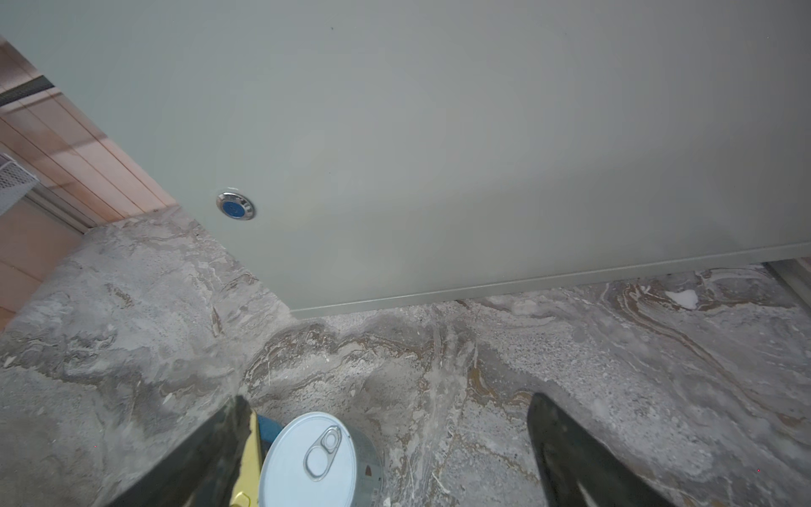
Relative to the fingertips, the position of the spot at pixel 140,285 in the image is higher.
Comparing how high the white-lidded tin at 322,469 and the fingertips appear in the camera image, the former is lower.
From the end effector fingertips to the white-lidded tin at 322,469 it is 0.148 metres.
